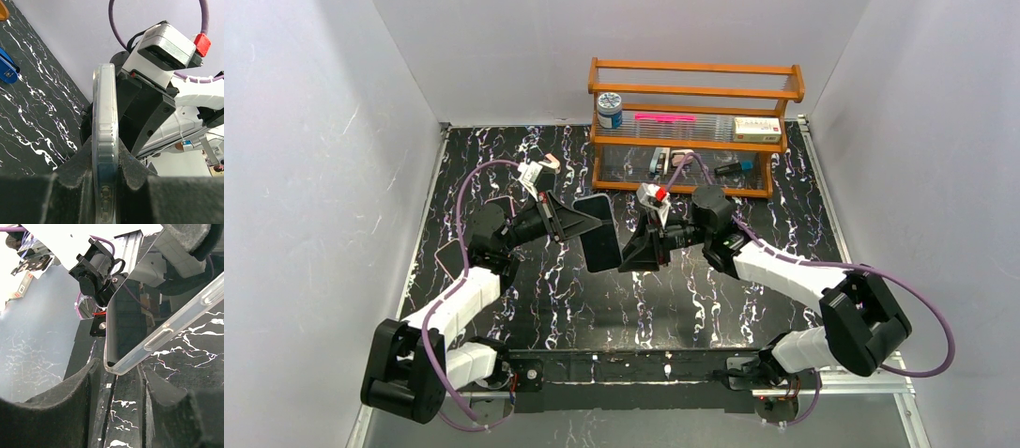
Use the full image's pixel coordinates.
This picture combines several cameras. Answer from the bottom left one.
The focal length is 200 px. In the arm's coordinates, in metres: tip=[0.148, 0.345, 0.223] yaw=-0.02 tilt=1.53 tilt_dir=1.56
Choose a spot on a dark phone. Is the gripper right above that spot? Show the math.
Dark phone: pixel (127, 327)
Spot straight below the gripper: (117, 361)
Error right in the image ≈ 0.018 m
Error up in the image ≈ 0.007 m
Image right, in the arm's axes = (cos(yaw), sin(yaw)) = (cos(-0.02), sin(-0.02)) = (1.000, -0.020)
Image up, in the arm's axes = (-sin(yaw), cos(yaw)) = (0.020, 1.000)
Move = error right · image right + error up · image up = 0.018 · (1.000, -0.020) + 0.007 · (0.020, 1.000) = (0.018, 0.007) m
Target = tip + move = (0.148, 0.345) + (0.018, 0.007) = (0.166, 0.352) m
Distance to move = √(0.018² + 0.007²) = 0.019 m
Lined up (within 0.02 m)? 0.019 < 0.02, so yes
